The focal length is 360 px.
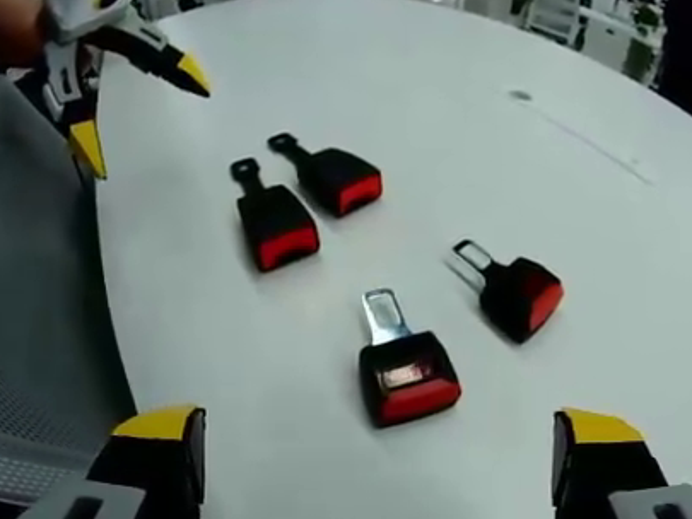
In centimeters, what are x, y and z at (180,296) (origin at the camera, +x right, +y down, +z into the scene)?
(-12.8, 3.0, 26.0)

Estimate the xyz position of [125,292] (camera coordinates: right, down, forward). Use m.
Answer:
(-0.184, 0.030, 0.262)

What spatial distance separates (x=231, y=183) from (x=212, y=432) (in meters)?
0.242

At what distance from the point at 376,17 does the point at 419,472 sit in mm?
1052

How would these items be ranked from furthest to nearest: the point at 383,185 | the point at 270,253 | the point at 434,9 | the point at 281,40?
the point at 434,9 > the point at 281,40 > the point at 383,185 > the point at 270,253

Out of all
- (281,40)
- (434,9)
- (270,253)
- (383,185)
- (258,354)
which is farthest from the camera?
(434,9)

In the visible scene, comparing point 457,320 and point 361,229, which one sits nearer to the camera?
point 457,320

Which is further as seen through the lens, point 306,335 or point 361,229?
point 361,229

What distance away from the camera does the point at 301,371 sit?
223 millimetres

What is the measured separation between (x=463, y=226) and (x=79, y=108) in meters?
0.346

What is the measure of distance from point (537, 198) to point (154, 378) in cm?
37.2

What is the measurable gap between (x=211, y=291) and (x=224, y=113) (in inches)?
12.02

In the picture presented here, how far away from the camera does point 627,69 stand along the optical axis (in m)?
2.340

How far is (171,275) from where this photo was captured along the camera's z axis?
274 millimetres

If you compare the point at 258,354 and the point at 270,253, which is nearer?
the point at 258,354

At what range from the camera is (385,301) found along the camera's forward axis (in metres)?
0.254

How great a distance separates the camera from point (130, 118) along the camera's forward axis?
18.93 inches

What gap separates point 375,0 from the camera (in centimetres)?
106.7

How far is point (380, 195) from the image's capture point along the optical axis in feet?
1.054

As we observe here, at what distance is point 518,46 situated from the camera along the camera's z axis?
716 millimetres

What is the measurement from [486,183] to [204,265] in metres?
0.277

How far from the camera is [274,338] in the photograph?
23.8cm

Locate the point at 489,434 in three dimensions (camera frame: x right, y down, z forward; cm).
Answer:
(8.5, 10.7, 18.9)
